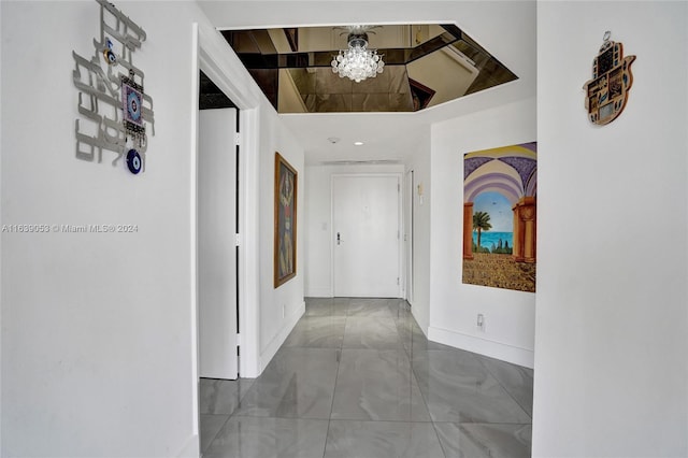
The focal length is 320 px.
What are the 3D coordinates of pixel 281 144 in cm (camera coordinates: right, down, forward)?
(-63, -84, 316)

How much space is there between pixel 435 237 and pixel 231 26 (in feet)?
8.27

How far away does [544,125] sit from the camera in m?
1.23

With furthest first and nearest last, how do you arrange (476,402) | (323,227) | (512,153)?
(323,227) > (512,153) > (476,402)

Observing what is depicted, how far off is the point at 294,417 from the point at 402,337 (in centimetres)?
175

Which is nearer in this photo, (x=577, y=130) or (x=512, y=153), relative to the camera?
(x=577, y=130)

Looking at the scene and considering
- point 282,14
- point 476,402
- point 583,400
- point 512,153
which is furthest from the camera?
point 512,153

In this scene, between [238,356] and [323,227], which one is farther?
[323,227]

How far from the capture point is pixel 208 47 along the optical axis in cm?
166

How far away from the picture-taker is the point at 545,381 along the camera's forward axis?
122 centimetres

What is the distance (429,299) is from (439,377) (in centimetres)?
100

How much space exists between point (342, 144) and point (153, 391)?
129 inches

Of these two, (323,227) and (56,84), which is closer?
(56,84)

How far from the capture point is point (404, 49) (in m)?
2.27

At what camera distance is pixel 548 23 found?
1.18 metres

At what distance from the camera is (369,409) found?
204 centimetres

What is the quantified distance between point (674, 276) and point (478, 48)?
72.5 inches

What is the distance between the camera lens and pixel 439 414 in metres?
1.98

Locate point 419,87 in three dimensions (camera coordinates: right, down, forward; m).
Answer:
(0.62, -1.16, 2.60)

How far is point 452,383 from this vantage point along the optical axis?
239 centimetres

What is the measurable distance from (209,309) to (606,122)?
249 cm

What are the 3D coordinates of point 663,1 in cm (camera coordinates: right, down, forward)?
(76, -54, 75)

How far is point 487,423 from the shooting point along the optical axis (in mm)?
1901
